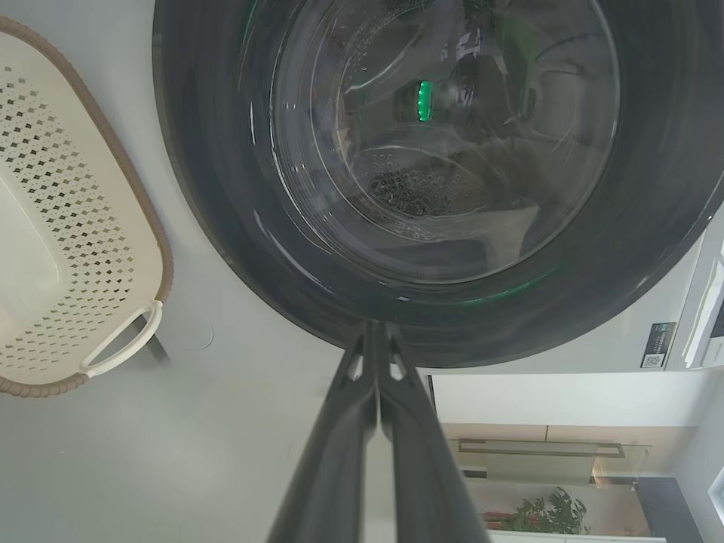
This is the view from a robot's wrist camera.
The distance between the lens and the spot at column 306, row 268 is 15.6 inches.
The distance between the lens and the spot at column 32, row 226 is 15.9 inches.
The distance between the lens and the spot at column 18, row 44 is 12.6 inches.
